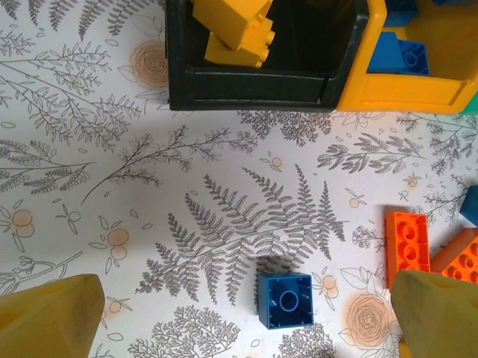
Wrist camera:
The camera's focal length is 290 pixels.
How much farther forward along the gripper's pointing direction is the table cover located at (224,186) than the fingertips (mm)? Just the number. 121
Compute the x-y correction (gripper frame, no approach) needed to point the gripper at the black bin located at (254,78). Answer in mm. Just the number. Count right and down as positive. [6, -48]
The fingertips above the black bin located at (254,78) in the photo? No
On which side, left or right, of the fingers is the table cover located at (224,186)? left
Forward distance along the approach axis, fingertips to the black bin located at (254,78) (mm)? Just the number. 129
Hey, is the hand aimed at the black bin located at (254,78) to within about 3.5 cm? No
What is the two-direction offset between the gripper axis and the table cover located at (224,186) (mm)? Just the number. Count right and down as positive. [-15, 27]
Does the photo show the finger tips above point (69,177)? No
